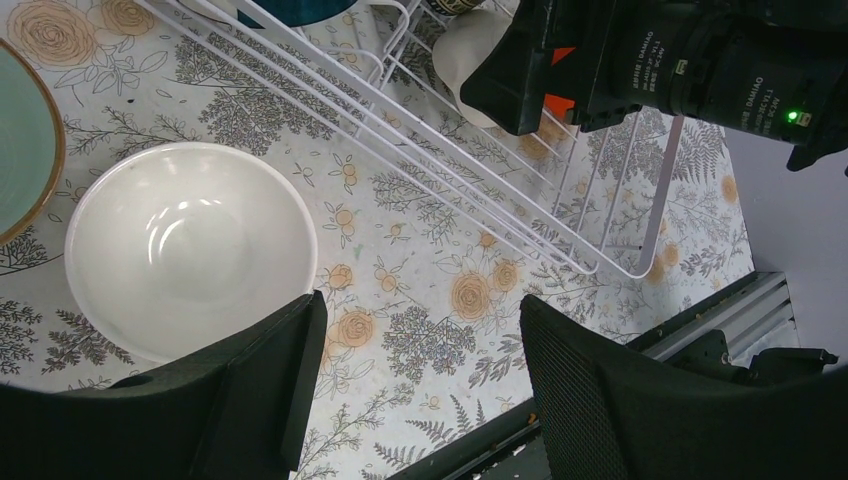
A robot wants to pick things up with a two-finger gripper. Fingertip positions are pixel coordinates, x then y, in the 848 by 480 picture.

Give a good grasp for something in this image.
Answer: [[60, 212], [175, 239]]

